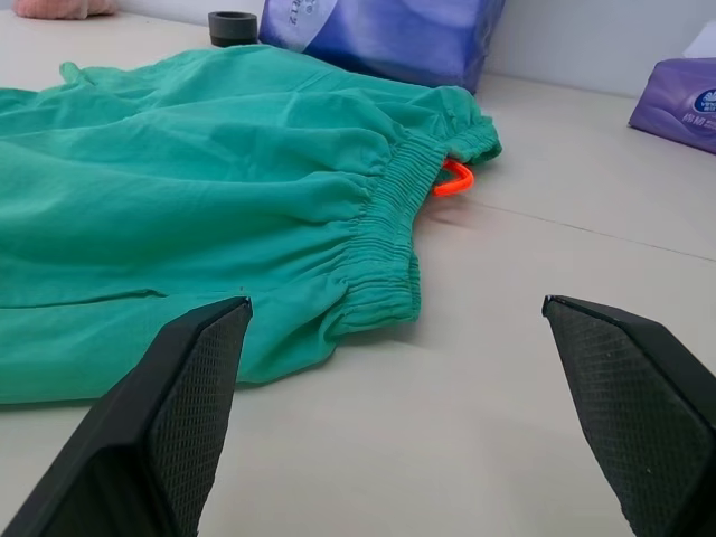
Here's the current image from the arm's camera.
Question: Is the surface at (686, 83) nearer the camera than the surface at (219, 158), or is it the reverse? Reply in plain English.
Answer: In the depth comparison of the surface at (686, 83) and the surface at (219, 158), the closer one is the surface at (219, 158).

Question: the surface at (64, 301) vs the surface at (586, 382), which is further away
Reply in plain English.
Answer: In terms of distance to the camera, between the surface at (64, 301) and the surface at (586, 382) the larger belongs to the surface at (64, 301).

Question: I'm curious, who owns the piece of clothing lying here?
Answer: I can't tell from the photo who owns it.

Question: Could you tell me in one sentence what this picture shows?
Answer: A green garment with a gathered elastic edge lies on a pale table between two dark gripper fingers, with purple plastic packages behind it.

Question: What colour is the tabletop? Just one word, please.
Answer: White

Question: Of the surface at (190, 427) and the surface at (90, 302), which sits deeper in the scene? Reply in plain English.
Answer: Of the surface at (190, 427) and the surface at (90, 302), the one sitting further away is the surface at (90, 302).

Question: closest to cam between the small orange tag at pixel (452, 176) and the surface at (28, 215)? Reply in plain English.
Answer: The small orange tag at pixel (452, 176) and the surface at (28, 215) differ in depth, and the closer of them is the surface at (28, 215).

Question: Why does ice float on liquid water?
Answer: Ice floats because it is less dense than liquid water.

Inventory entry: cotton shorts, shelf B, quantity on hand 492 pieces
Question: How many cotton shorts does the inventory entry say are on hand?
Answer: The entry lists 492 pieces on hand.

